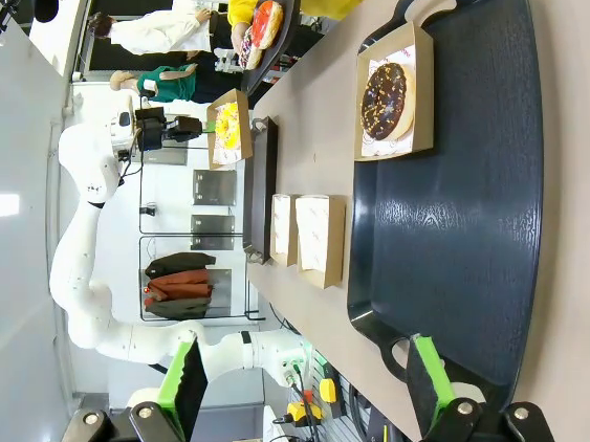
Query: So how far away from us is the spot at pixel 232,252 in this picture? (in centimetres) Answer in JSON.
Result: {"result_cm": 455.7}
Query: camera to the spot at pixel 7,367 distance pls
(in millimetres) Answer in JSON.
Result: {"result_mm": 2327}
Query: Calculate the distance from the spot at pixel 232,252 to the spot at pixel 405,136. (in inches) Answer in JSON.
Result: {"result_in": 168.8}
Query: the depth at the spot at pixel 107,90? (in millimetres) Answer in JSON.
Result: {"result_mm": 4130}
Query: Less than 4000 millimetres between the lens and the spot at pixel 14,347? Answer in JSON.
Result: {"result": true}
